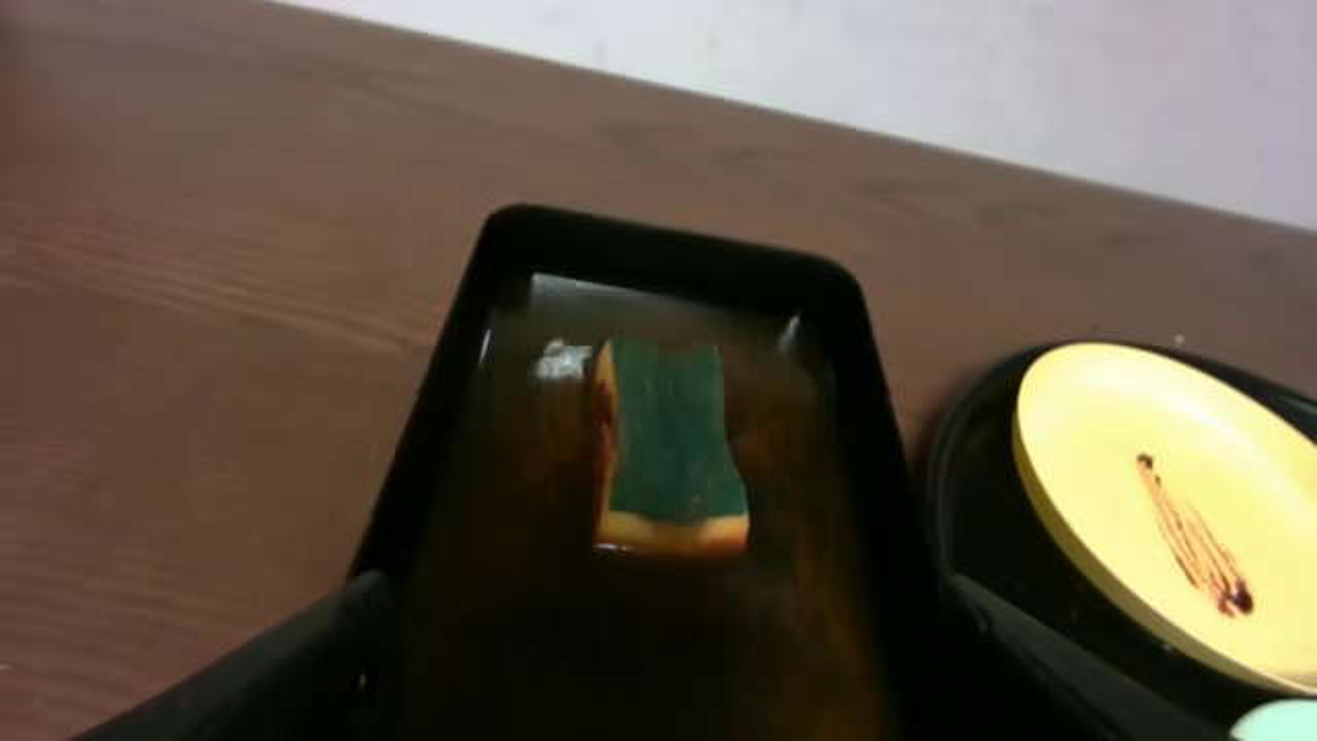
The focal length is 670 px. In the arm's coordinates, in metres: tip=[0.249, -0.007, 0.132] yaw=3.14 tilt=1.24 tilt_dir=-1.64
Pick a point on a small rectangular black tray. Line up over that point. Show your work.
Small rectangular black tray: pixel (568, 628)
Where the gripper would land: below the image
Error right in the image ≈ -0.004 m
Error up in the image ≈ 0.055 m
Image right, in the arm's axes = (cos(yaw), sin(yaw)) = (cos(3.14), sin(3.14)) = (-1.000, 0.002)
Image up, in the arm's axes = (-sin(yaw), cos(yaw)) = (-0.002, -1.000)
Move = error right × image right + error up × image up = -0.004 × (-1.000, 0.002) + 0.055 × (-0.002, -1.000) = (0.004, -0.055) m
Goal = tip + move = (0.249, -0.007) + (0.004, -0.055) = (0.253, -0.062) m
Distance to move = √(0.004² + (-0.055)²) = 0.055 m
Lined up already (within 0.02 m)? 0.055 ≥ 0.02, so no
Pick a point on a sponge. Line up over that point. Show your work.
Sponge: pixel (669, 503)
Where the gripper would land: below the image
Error right in the image ≈ 0.026 m
Error up in the image ≈ 0.093 m
Image right, in the arm's axes = (cos(yaw), sin(yaw)) = (cos(3.14), sin(3.14)) = (-1.000, 0.002)
Image up, in the arm's axes = (-sin(yaw), cos(yaw)) = (-0.002, -1.000)
Move = error right × image right + error up × image up = 0.026 × (-1.000, 0.002) + 0.093 × (-0.002, -1.000) = (-0.026, -0.093) m
Goal = tip + move = (0.249, -0.007) + (-0.026, -0.093) = (0.223, -0.100) m
Distance to move = √((-0.026)² + (-0.093)²) = 0.097 m
Lined up already (within 0.02 m)? 0.097 ≥ 0.02, so no
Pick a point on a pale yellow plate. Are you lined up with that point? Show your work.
Pale yellow plate: pixel (1118, 404)
Where the gripper would land: below the image
Error right in the image ≈ 0.279 m
Error up in the image ≈ 0.199 m
Image right, in the arm's axes = (cos(yaw), sin(yaw)) = (cos(3.14), sin(3.14)) = (-1.000, 0.002)
Image up, in the arm's axes = (-sin(yaw), cos(yaw)) = (-0.002, -1.000)
Move = error right × image right + error up × image up = 0.279 × (-1.000, 0.002) + 0.199 × (-0.002, -1.000) = (-0.279, -0.198) m
Goal = tip + move = (0.249, -0.007) + (-0.279, -0.198) = (-0.030, -0.205) m
Distance to move = √((-0.279)² + (-0.198)²) = 0.342 m
Lined up (within 0.02 m)? 0.342 ≥ 0.02, so no
